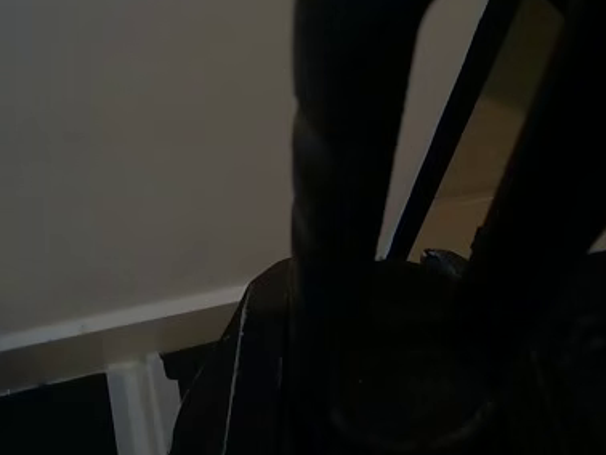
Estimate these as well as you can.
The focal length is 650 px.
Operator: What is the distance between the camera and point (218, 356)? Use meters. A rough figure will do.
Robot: Approx. 0.08 meters.
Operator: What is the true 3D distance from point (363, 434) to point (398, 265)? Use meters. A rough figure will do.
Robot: Approx. 0.02 meters.
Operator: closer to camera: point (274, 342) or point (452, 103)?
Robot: Point (274, 342).
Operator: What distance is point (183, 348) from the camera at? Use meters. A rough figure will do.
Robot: Approx. 0.77 meters.
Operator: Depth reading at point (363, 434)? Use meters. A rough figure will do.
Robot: Approx. 0.07 meters.
